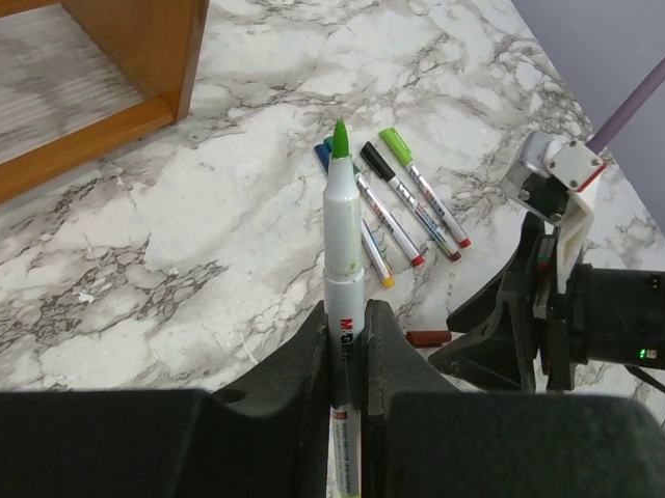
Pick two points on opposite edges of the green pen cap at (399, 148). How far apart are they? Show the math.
True size ~ 4.0 cm
Edges: (385, 130), (410, 162)
Apparent size = sqrt((410 - 385)**2 + (162 - 130)**2) = 41 px
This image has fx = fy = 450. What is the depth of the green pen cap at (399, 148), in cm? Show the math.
Distance from the camera = focal length * true size / apparent size = 450 * 4.0 / 41 = 43.9 cm
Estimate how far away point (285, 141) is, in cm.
39.4
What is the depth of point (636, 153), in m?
0.655
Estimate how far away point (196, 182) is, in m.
0.346
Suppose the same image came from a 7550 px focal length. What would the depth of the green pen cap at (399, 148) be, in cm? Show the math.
Distance from the camera = focal length * true size / apparent size = 7550 * 4.0 / 41 = 736.6 cm
